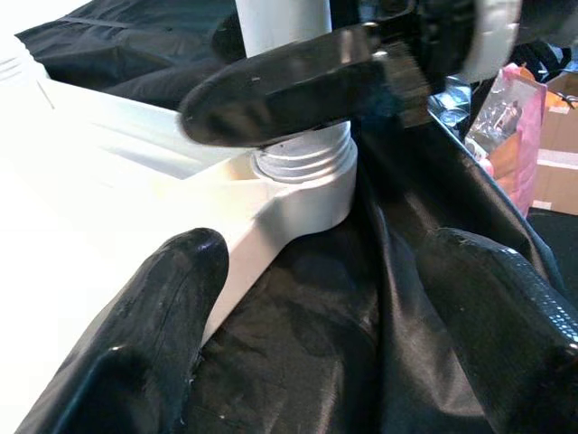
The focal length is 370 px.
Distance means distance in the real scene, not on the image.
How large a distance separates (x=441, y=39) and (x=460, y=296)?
68mm

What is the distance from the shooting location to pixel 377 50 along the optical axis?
3.84 inches

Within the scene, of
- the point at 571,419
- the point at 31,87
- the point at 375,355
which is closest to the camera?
the point at 571,419

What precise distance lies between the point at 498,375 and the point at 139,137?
222mm

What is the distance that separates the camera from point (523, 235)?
134mm

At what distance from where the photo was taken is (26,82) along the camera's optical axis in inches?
10.03

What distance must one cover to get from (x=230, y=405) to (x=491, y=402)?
0.08m

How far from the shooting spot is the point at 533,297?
0.198 ft

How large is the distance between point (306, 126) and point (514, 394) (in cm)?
7.8

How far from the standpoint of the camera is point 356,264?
151 mm

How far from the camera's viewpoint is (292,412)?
0.12m

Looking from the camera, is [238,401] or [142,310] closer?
[142,310]

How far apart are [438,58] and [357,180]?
0.233ft

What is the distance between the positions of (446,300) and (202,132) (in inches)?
3.15

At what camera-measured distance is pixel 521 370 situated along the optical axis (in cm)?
6.4

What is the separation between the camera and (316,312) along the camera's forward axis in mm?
138

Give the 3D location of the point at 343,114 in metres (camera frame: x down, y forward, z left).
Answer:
(-0.030, 0.100, -0.015)

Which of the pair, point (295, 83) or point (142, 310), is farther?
point (295, 83)

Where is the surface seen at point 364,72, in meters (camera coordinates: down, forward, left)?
(-0.040, 0.097, -0.020)

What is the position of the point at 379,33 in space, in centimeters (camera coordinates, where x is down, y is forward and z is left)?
(-5.5, 10.4, -2.6)

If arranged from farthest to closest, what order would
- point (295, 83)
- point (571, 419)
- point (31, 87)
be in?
point (31, 87) > point (295, 83) > point (571, 419)

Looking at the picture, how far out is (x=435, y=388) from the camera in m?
0.11

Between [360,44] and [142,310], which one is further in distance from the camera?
[360,44]
